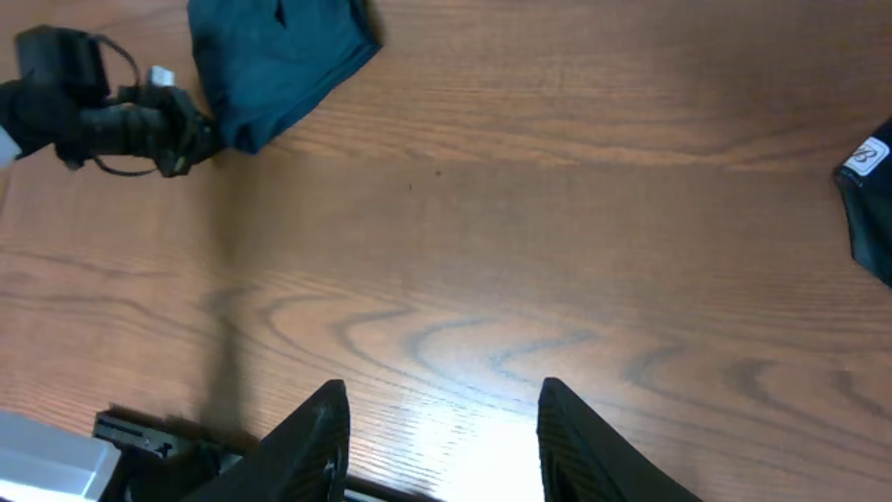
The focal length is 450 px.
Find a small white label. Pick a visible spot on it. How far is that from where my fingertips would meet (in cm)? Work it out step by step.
Where the fingertips would meet: pixel (440, 415), depth ≈ 9.5 cm
Small white label: pixel (871, 152), depth ≈ 40.6 cm
Forward = object depth - fingertip depth = 40.6 - 9.5 = 31.1 cm
Right of the fingertips ≈ 39.0 cm
Down from the fingertips ≈ -12.2 cm
Distance = √(forward² + right² + down²) = √(31.1² + 39.0² + (-12.2)²) = 51.4 cm
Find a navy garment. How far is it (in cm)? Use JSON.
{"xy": [280, 49], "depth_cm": 61.5}
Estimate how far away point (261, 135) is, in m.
0.618
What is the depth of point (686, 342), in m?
0.435
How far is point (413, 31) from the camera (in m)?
0.582
